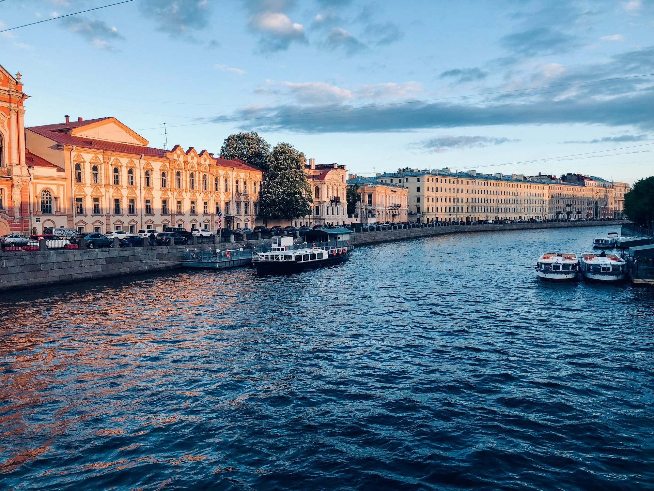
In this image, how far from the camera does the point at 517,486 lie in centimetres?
1112

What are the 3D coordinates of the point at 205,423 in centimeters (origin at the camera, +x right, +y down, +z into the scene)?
(-348, 510, 1406)

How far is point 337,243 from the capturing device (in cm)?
6550

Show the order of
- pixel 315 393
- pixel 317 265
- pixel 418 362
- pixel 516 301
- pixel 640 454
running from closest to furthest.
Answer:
pixel 640 454 → pixel 315 393 → pixel 418 362 → pixel 516 301 → pixel 317 265

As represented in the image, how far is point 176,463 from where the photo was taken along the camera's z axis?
39.4 ft

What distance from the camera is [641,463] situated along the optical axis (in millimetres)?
11883

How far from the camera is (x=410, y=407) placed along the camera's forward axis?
15.2 metres

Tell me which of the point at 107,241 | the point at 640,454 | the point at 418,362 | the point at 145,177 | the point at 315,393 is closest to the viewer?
the point at 640,454

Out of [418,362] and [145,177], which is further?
[145,177]

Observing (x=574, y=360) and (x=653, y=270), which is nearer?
(x=574, y=360)

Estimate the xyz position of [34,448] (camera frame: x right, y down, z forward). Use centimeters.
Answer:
(-754, 522, 1265)

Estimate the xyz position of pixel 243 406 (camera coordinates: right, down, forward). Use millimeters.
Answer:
(-2611, 5004, 15273)

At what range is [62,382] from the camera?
1717cm

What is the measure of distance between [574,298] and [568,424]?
72.6ft

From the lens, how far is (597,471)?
1163 centimetres

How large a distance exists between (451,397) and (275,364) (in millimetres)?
7002

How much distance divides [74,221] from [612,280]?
51149 mm

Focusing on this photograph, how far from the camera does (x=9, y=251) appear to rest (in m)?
34.1

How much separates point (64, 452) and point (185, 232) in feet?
158

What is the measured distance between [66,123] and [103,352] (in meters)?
55.1

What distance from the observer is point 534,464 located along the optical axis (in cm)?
1196

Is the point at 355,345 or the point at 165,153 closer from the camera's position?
the point at 355,345

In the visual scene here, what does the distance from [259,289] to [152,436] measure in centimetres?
2449
